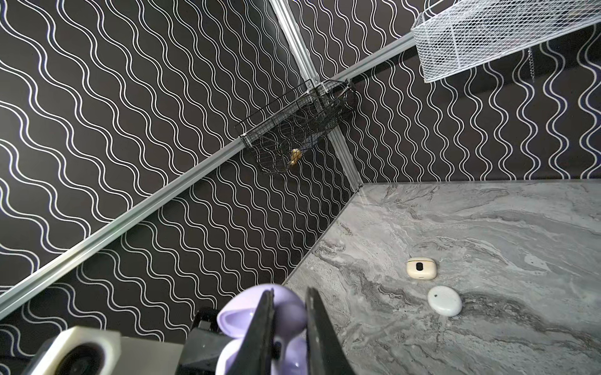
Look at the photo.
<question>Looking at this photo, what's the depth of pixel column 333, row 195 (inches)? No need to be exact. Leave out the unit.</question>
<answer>33</answer>
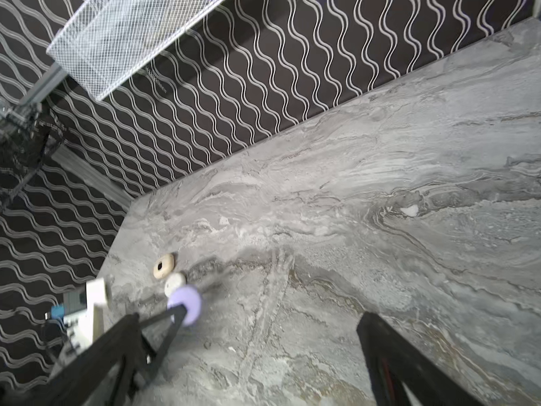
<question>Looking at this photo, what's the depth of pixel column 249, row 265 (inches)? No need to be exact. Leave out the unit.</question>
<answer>17</answer>
